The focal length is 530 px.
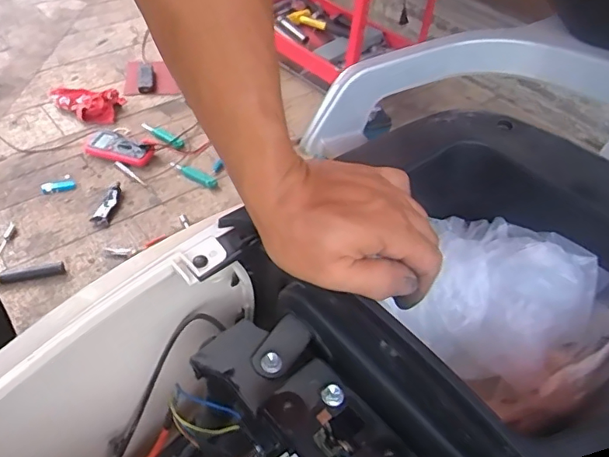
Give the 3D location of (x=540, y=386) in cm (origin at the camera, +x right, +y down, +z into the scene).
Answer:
(16.0, 10.8, 37.0)

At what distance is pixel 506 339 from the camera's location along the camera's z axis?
38.4cm

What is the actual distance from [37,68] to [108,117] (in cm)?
44.1

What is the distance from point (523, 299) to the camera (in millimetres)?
397

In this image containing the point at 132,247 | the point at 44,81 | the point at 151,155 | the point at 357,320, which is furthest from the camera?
the point at 44,81

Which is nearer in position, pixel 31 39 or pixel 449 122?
pixel 449 122

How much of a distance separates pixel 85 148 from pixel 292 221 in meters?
1.269

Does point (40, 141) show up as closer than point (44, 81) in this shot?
Yes

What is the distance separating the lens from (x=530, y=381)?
373 mm

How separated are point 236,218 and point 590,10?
1.065 ft

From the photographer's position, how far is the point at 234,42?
0.261 metres

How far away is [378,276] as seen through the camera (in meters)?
0.305

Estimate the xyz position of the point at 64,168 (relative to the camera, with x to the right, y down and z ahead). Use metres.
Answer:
(-0.636, -0.159, 1.347)

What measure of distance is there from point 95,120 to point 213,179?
0.406m

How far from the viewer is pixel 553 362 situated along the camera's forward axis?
0.392 m

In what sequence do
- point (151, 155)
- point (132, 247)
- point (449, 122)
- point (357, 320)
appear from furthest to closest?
point (151, 155) → point (132, 247) → point (449, 122) → point (357, 320)

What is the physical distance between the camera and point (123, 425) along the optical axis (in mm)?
485

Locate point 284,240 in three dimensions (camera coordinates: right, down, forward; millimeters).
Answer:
(-12, 7, 305)

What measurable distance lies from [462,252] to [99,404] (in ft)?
1.135

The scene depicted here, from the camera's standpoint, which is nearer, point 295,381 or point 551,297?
point 295,381

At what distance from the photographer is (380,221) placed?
11.62 inches

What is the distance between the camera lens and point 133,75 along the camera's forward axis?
1.643 metres

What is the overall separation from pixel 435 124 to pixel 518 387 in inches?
8.03
